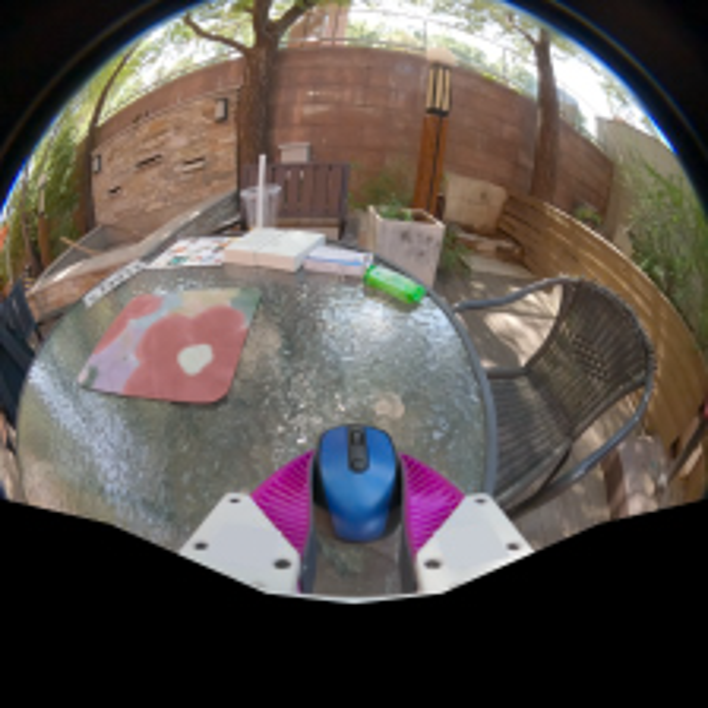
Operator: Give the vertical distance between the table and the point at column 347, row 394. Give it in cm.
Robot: 0.0 centimeters.
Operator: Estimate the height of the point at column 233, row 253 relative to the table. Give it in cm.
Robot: 2.0 centimeters.
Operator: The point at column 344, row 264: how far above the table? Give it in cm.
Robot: 1.7 centimeters.
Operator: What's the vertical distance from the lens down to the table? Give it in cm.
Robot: 20.3 centimeters.
